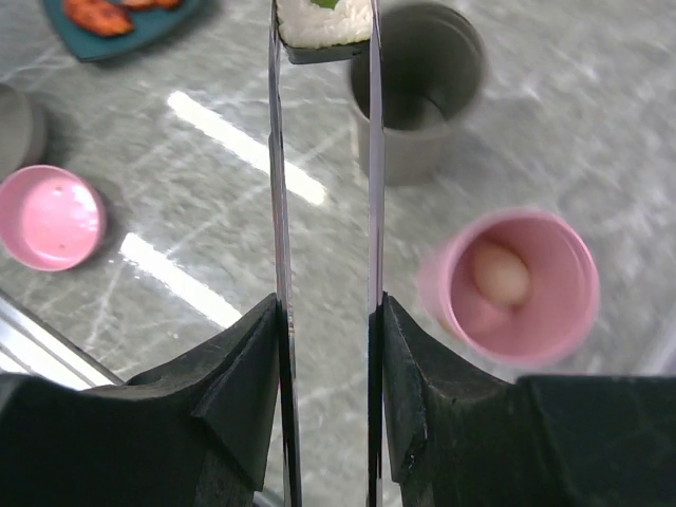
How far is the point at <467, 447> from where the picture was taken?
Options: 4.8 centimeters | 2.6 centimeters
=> 4.8 centimeters
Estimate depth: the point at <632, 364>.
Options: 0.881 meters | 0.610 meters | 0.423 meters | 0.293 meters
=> 0.423 meters
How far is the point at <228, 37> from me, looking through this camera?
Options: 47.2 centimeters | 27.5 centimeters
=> 47.2 centimeters
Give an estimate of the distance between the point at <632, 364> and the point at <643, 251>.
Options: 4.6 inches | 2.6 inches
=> 4.6 inches
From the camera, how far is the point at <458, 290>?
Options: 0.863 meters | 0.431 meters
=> 0.431 meters
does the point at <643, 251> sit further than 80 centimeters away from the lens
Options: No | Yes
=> No
